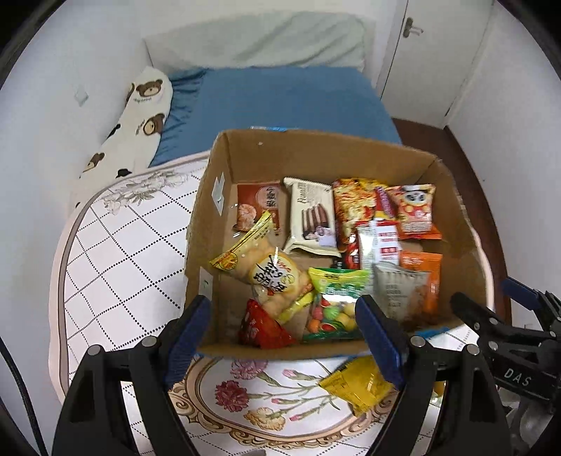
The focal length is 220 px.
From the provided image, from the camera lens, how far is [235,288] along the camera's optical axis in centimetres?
24.9

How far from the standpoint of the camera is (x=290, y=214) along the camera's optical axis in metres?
0.269

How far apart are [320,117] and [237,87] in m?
0.465

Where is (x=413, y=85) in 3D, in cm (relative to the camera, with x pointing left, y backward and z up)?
(-101.6, -110.1, 117.7)

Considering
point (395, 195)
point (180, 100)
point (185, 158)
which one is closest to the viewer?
point (395, 195)

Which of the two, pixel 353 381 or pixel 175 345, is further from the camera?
pixel 353 381

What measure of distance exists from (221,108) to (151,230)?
81.1cm

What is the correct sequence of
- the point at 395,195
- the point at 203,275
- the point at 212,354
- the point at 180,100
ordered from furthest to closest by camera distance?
1. the point at 180,100
2. the point at 395,195
3. the point at 203,275
4. the point at 212,354

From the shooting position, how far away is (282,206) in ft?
0.956

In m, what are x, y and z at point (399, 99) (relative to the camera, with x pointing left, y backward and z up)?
(-0.948, -1.262, 1.112)

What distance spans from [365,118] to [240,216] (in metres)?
0.894

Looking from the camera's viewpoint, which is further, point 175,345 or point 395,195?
point 395,195

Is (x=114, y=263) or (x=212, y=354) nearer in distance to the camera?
(x=212, y=354)

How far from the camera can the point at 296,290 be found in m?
0.232

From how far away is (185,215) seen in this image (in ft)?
0.925

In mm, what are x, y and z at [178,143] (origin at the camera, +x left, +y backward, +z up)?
(432, -776, 402)

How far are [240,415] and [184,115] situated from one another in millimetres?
1092

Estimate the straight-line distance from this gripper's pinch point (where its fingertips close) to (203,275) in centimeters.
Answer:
10.2

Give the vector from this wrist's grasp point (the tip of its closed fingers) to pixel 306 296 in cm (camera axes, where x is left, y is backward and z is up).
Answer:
(-3.1, -11.8, -3.4)

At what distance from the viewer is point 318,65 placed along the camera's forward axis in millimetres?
1002

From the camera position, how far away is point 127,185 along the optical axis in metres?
0.330

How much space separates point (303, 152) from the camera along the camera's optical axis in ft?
0.865

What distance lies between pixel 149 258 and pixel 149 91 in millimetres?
1038

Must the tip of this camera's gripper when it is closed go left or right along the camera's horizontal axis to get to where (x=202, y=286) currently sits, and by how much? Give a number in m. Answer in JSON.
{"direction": "left", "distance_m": 0.074}

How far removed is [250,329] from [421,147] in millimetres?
1822

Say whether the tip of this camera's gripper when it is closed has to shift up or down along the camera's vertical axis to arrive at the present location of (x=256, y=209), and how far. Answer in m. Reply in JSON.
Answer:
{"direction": "up", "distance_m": 0.074}

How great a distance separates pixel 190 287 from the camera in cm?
16.4
